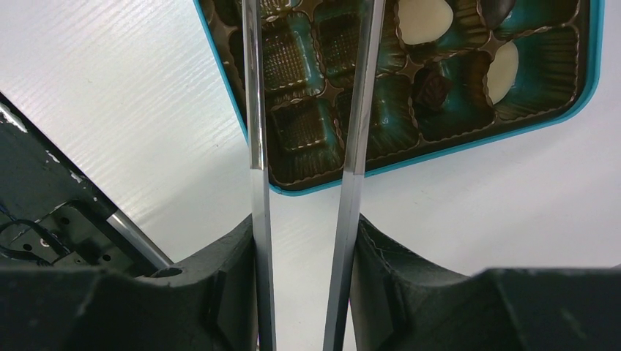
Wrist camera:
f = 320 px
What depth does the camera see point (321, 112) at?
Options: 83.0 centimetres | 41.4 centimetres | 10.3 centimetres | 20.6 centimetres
20.6 centimetres
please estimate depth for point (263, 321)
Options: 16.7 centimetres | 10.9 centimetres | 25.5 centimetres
10.9 centimetres
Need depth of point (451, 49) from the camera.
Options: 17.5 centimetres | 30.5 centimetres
17.5 centimetres
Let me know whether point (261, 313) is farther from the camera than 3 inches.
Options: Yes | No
Yes
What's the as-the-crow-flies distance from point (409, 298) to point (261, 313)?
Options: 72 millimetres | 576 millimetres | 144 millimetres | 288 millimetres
72 millimetres
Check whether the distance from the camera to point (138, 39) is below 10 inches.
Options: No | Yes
Yes
